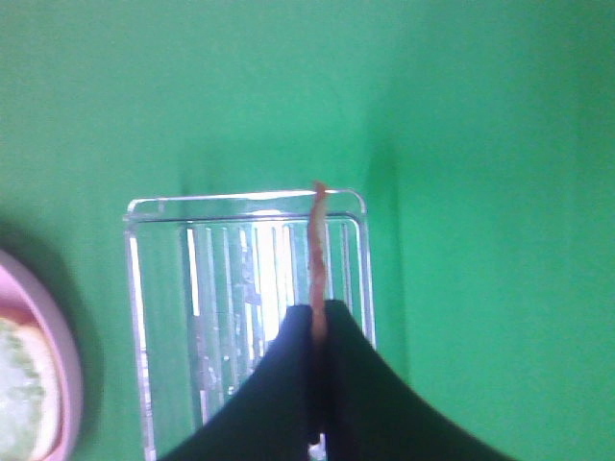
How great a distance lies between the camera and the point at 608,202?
0.838 ft

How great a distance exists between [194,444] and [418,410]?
0.108 feet

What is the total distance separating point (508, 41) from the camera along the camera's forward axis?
258mm

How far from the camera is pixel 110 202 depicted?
31.3 cm

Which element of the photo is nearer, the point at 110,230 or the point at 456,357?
the point at 456,357

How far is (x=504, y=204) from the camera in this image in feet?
0.87

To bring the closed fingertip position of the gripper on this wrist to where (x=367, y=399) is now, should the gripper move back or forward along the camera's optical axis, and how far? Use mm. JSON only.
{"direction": "back", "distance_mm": 44}

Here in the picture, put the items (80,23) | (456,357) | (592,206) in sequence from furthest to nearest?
(80,23) > (456,357) > (592,206)

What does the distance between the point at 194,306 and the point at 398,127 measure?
167mm

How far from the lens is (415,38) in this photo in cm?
26.7

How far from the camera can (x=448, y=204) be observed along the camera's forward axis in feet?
0.89

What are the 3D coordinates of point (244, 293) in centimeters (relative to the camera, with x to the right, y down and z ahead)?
(-3.9, 5.0, 29.9)

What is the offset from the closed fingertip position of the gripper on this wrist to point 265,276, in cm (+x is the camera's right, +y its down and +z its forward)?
(-2.6, 0.7, 17.7)

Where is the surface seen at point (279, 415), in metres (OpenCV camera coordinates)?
(-0.004, 0.030, 0.072)

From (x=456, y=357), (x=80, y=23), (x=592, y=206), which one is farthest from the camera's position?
(x=80, y=23)

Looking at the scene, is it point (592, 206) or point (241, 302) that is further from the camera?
point (241, 302)

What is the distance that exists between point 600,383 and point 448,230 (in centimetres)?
11.6

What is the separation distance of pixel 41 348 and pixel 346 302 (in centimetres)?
19.4

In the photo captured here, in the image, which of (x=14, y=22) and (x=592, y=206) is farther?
(x=14, y=22)

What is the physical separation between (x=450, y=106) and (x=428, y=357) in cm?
14.5

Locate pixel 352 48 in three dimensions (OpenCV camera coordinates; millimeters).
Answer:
(25, -94, 274)

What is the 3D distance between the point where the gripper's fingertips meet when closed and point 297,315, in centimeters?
1.5

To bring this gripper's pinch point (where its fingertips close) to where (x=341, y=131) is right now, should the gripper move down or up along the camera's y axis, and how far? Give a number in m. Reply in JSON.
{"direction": "up", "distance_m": 0.079}

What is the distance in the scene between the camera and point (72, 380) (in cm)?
30.3

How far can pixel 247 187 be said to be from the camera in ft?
0.97

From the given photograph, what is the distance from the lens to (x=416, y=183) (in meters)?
0.28

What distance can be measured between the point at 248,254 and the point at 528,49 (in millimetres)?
195
